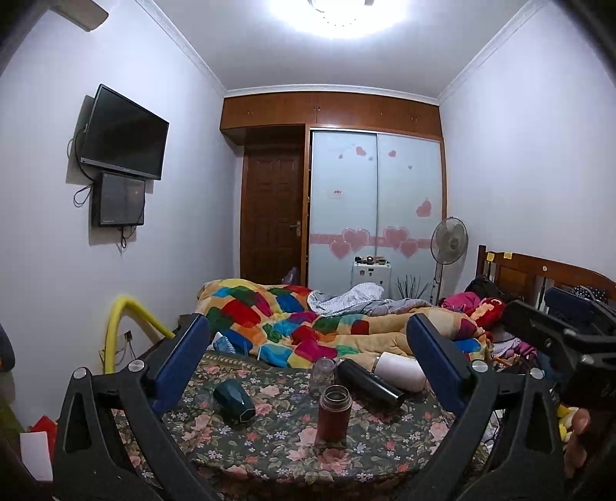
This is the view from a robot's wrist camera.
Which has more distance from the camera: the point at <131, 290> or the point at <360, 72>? That's the point at <360, 72>.
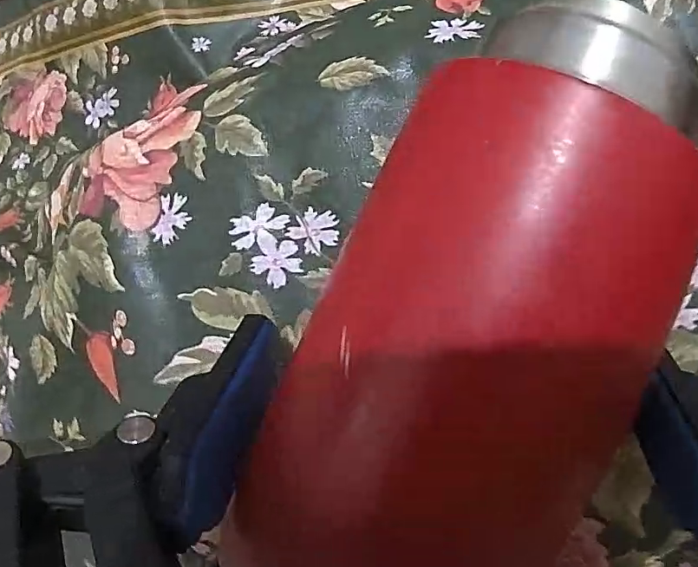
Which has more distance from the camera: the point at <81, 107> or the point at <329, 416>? That's the point at <81, 107>.
